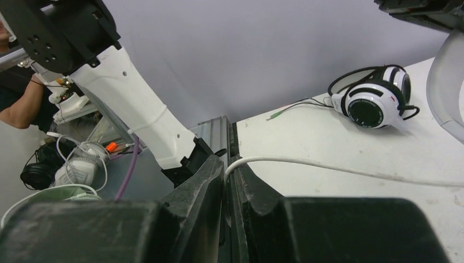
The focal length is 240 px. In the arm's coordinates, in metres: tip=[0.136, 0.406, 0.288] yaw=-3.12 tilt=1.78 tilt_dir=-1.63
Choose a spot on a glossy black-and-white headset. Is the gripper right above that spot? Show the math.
Glossy black-and-white headset: at (372, 102)
Going straight down, the gripper lands: below the image
Offset right in the image: about 0.208 m
Offset up in the image: about 0.265 m
Image right, in the arm's axes = (cos(yaw), sin(yaw)) = (cos(-3.12), sin(-3.12)) = (-1.000, -0.022)
Image up, in the arm's axes = (-sin(yaw), cos(yaw)) = (0.022, -1.000)
Move = offset right * image right + offset up * image up = 0.208 * (-1.000, -0.022) + 0.265 * (0.022, -1.000) = (-0.202, -0.270) m
Goal = tip + move = (0.136, 0.406) + (-0.202, -0.270) = (-0.066, 0.136) m
Length of the move = sqrt((-0.202)^2 + (-0.270)^2) = 0.337 m
Lined up (within 0.02 m)? 0.337 >= 0.02, so no
